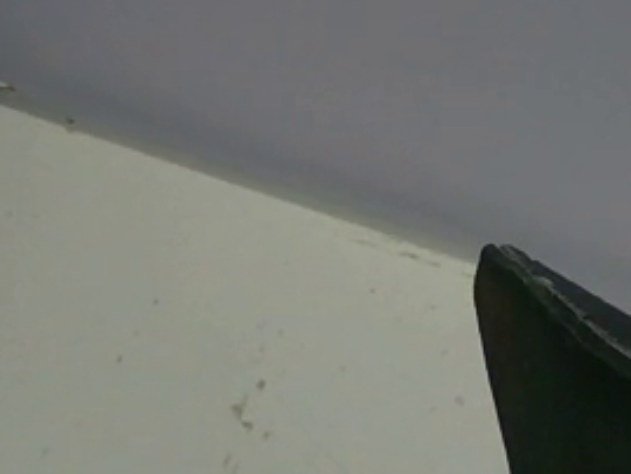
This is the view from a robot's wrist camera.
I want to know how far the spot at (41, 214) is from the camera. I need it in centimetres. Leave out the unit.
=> 73.6
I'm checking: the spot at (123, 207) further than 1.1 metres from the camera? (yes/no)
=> no
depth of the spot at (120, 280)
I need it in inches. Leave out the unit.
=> 28.3
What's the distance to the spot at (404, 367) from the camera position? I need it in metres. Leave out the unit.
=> 0.754
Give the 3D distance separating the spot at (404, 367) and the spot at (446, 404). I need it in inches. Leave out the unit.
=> 1.7
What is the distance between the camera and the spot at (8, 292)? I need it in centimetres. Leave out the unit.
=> 67.6
